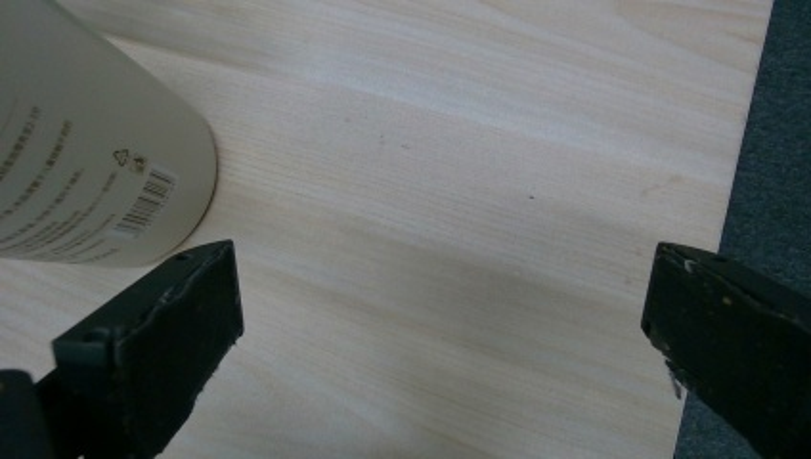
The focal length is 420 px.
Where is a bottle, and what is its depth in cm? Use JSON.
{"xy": [108, 155], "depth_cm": 11.8}
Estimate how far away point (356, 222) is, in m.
0.165
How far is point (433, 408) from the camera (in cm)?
15.2
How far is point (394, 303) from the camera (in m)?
0.159
